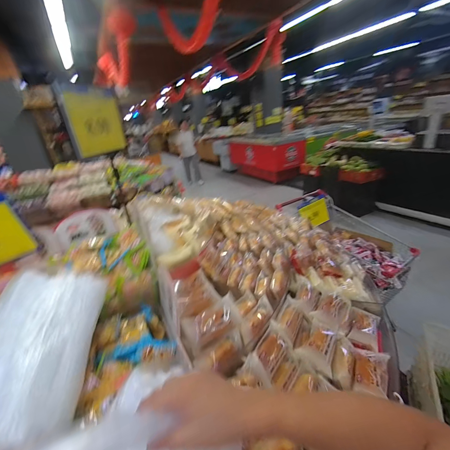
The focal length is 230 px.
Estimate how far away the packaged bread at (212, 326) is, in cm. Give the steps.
Opposite edges: (181, 331), (238, 322)
True size ~ 15.1 cm
Size in pixels = sqrt((238 - 181)**2 + (331 - 322)**2) = 58 px
Depth = focal length * true size / size in pixels = 230 * 15.1 / 58 = 59.9 cm
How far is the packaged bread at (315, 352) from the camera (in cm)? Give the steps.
Opposite edges: (323, 327), (323, 375)
True size ~ 12.3 cm
Size in pixels = 375 - 327 = 48 px
Depth = focal length * true size / size in pixels = 230 * 12.3 / 48 = 58.9 cm
